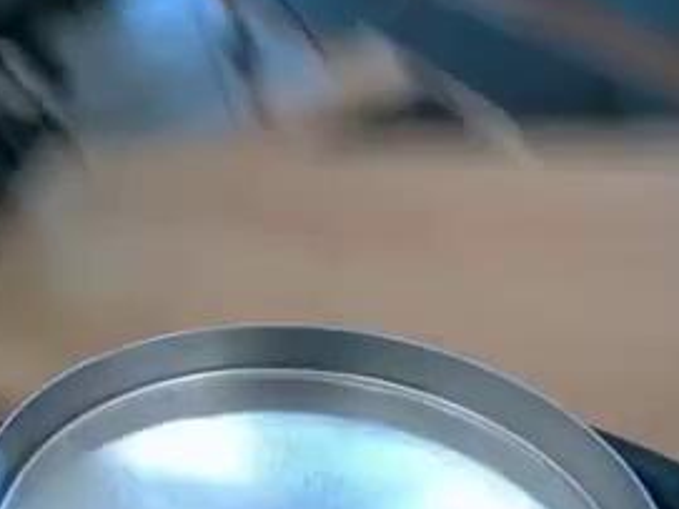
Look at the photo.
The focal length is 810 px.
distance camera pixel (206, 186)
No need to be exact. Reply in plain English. The camera is 47 cm from pixel (206, 186).
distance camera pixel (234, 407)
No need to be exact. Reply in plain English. The camera is 10 cm from pixel (234, 407).
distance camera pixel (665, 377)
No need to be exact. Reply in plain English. The camera is 30 cm from pixel (665, 377).
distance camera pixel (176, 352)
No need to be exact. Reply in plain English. The camera is 10 cm from pixel (176, 352).
